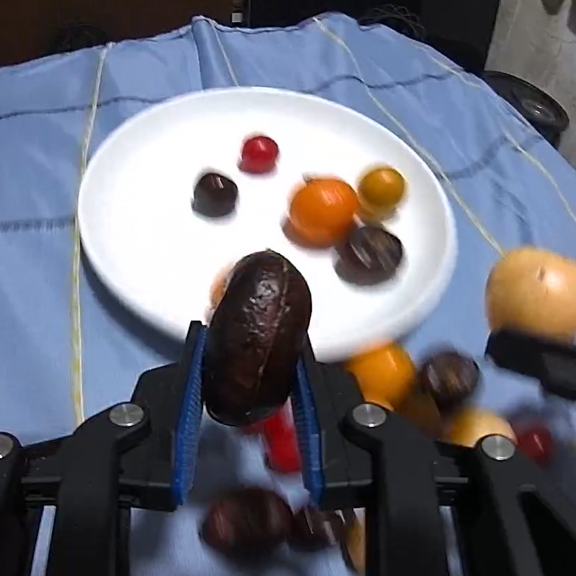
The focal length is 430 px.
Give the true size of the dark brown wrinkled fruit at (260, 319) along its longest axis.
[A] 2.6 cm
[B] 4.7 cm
B
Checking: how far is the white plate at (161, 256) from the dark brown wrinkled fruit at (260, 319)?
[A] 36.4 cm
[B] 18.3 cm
B
